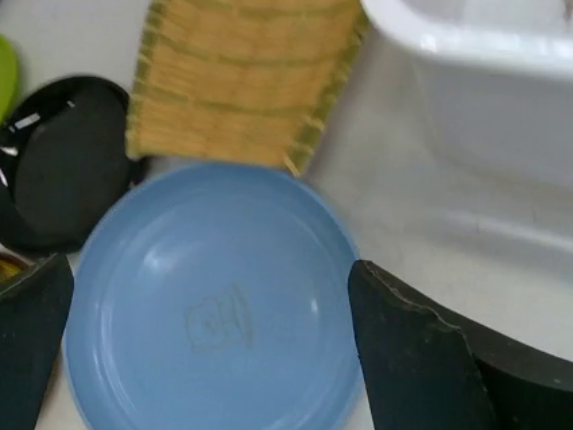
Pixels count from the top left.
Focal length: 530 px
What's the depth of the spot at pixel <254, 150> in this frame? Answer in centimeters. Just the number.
33.3

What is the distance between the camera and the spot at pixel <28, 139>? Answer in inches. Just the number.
16.1

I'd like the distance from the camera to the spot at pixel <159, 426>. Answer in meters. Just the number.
0.326

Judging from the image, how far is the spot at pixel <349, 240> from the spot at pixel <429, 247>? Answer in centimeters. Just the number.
4.8

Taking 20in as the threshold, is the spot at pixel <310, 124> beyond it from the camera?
no

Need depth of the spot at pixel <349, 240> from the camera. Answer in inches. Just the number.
12.2

